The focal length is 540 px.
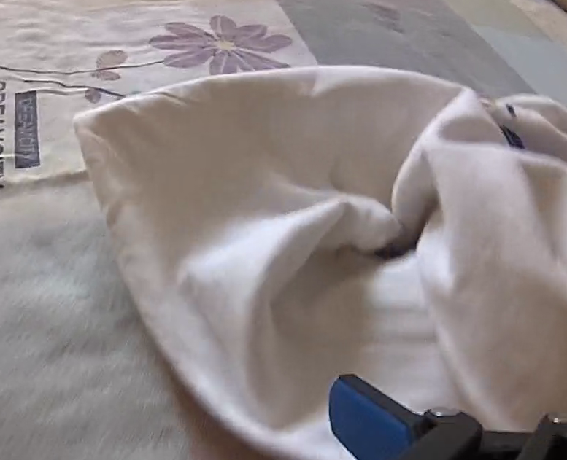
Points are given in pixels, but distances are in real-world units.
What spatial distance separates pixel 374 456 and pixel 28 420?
12.9cm

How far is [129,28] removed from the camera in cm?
38.4

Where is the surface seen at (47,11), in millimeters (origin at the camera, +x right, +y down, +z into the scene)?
(-179, -178, 377)

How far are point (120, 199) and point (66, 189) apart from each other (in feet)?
0.25

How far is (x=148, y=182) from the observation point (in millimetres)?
198

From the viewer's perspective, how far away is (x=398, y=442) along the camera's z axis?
4.18 inches

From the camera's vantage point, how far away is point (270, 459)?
0.624ft

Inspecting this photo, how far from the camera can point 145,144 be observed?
202mm

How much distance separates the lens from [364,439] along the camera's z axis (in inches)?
4.73

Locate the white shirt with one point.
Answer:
(318,226)

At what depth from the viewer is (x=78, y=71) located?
1.077ft

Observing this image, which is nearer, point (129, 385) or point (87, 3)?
point (129, 385)

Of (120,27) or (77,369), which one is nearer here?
(77,369)

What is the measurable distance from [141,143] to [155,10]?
0.26m

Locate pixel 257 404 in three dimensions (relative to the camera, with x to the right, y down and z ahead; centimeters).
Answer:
(-0.7, 5.7, 17.1)

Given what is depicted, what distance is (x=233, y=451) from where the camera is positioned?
0.622 feet

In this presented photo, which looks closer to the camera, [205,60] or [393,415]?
[393,415]

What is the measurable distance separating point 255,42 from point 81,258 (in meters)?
0.25
